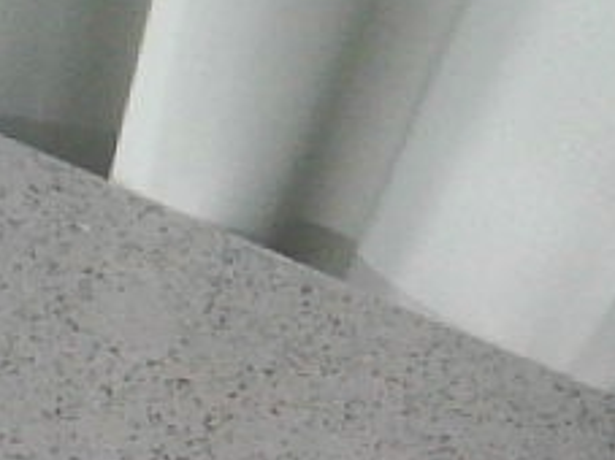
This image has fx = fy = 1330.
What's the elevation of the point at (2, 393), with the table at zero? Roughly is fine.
0 mm

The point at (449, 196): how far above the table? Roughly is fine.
31 mm

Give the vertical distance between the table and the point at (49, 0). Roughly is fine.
33 mm

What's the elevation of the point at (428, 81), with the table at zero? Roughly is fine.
54 mm

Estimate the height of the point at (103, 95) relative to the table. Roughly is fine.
0 mm

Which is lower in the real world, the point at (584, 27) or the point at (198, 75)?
the point at (198, 75)

